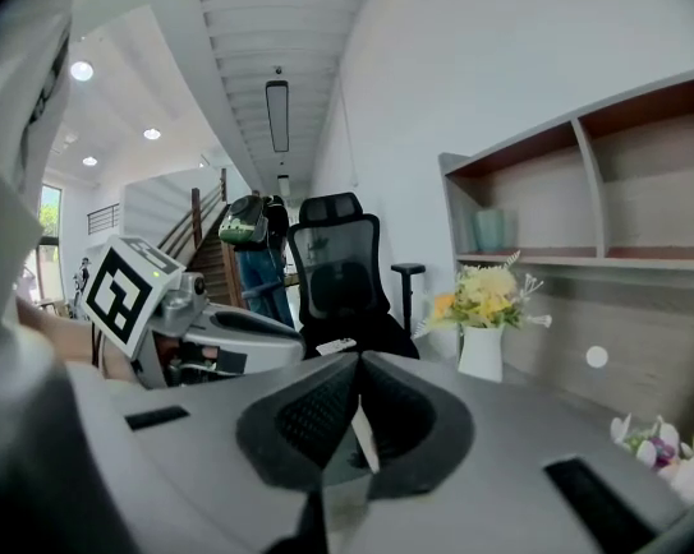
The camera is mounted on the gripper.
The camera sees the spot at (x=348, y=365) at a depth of 3.8 inches.
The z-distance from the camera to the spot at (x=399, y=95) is 24.5 inches.
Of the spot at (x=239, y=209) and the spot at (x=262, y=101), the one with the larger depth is the spot at (x=262, y=101).
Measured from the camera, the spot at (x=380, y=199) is 41.1 inches away.
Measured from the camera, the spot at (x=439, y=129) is 19.7 inches away.
